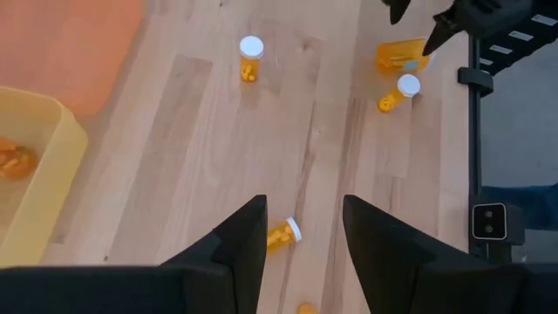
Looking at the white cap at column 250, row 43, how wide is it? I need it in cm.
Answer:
~2.6 cm
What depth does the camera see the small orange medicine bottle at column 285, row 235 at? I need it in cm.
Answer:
~30.9 cm
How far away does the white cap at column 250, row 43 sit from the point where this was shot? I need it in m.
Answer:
~0.313 m
